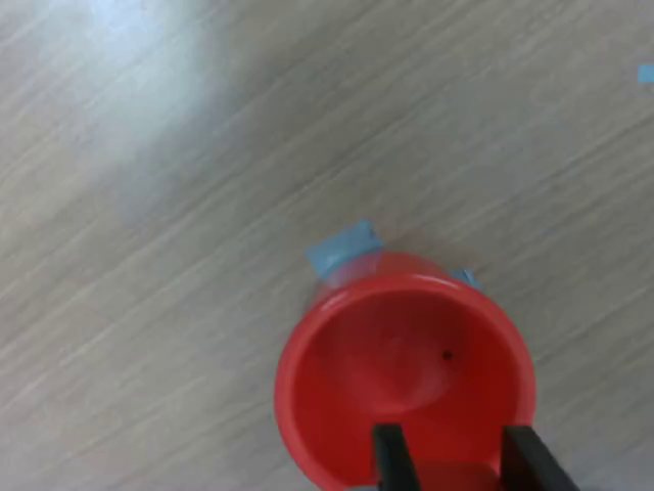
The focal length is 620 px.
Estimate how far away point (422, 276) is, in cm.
22.3
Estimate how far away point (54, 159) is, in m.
0.286
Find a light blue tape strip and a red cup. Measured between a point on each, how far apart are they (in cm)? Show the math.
Light blue tape strip: pixel (358, 240), depth ≈ 29.3 cm
Red cup: pixel (399, 343), depth ≈ 29.8 cm
Offset in the image plane ≈ 5.3 cm
Depth offset = 29.8 - 29.3 = 0.5 cm
Straight-line distance = √(offset in the image plane² + depth offset²) = √(5.3² + 0.5²) = 5.3 cm
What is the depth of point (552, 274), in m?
0.295
